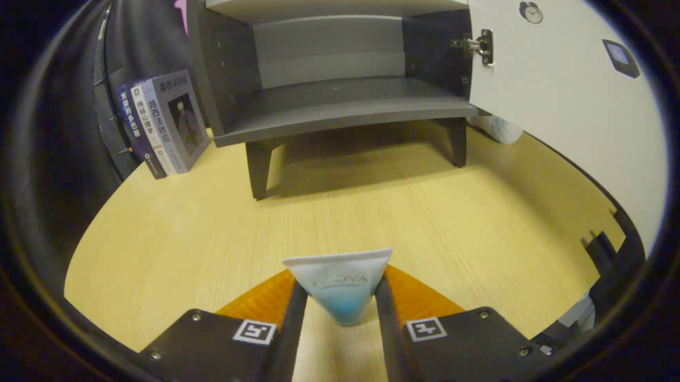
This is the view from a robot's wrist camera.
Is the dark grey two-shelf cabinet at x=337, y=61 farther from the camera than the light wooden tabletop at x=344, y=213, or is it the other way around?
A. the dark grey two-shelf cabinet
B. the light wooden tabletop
A.
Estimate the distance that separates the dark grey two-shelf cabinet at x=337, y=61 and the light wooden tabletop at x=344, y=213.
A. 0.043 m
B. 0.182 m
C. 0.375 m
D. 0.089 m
C.
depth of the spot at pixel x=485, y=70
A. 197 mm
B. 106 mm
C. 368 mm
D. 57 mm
A.
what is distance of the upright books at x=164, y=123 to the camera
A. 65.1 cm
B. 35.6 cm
B.
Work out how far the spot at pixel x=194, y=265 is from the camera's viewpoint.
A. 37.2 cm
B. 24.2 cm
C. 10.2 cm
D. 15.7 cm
B.
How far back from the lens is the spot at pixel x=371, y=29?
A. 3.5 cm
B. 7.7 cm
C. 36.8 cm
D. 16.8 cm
C.
